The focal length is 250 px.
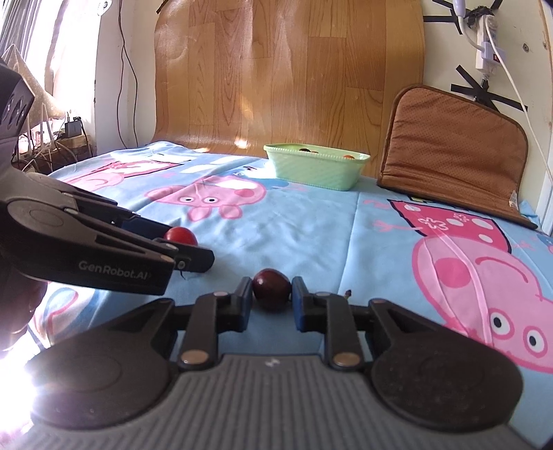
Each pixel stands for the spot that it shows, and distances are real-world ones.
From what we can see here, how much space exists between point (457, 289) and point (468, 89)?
52.3 centimetres

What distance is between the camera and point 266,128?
63.4cm

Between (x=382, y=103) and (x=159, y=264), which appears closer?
(x=159, y=264)

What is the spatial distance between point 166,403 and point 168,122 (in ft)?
2.764

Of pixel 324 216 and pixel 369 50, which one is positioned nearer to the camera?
pixel 324 216

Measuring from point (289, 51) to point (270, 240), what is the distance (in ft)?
1.677

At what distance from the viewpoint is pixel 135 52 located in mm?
671

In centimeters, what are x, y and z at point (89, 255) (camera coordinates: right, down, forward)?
(-7.2, 1.3, 8.4)

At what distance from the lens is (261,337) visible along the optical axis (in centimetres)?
13.5

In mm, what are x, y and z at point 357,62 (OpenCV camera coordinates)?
(195, -352, 467)

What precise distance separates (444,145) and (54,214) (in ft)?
2.099

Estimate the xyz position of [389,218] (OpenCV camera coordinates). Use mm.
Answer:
(148, -4, 294)

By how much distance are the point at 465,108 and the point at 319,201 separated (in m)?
0.441

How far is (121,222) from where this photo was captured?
6.74 inches

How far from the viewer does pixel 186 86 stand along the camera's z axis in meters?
0.665

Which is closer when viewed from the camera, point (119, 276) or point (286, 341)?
point (119, 276)

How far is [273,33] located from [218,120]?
0.944 feet

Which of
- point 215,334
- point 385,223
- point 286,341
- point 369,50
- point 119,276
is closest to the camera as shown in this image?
point 215,334

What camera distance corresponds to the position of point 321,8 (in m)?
0.443

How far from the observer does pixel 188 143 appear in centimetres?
72.0

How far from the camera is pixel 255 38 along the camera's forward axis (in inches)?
21.09

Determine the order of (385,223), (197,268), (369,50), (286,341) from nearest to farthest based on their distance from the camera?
1. (286,341)
2. (197,268)
3. (385,223)
4. (369,50)

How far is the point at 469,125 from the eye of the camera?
417 millimetres
